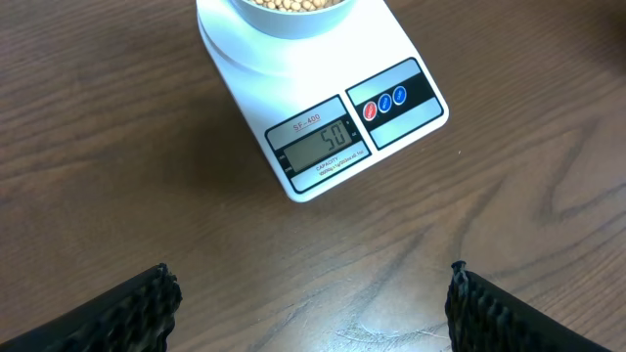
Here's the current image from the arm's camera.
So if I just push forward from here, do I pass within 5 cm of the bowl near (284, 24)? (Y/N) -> N
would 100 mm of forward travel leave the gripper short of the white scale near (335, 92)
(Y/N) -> Y
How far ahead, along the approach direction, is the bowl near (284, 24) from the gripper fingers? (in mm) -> 160 mm
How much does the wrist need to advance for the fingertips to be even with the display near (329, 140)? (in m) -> 0.165 m
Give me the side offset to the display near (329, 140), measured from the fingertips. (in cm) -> right 1.1 cm
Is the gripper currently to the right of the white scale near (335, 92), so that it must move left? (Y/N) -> N
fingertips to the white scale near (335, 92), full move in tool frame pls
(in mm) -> right 17 mm, up 21 mm, forward 185 mm
